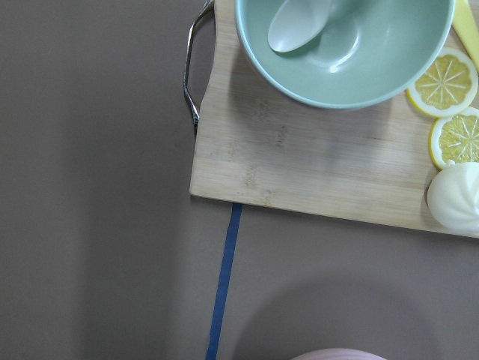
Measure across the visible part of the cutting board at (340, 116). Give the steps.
Physical size ≈ 19.5 cm
Edges: (204, 97), (429, 130)
Size in the image = √((429 − 204)² + (130 − 97)²) = 227 px
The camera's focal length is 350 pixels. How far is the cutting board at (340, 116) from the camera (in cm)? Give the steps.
Depth = focal length × physical size / size in the image = 350 × 19.5 / 227 = 30.1 cm
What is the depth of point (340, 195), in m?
0.304
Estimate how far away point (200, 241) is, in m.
0.320
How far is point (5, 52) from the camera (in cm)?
30.4
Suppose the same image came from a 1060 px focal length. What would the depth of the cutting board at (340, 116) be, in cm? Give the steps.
Depth = focal length × physical size / size in the image = 1060 × 19.5 / 227 = 91.1 cm
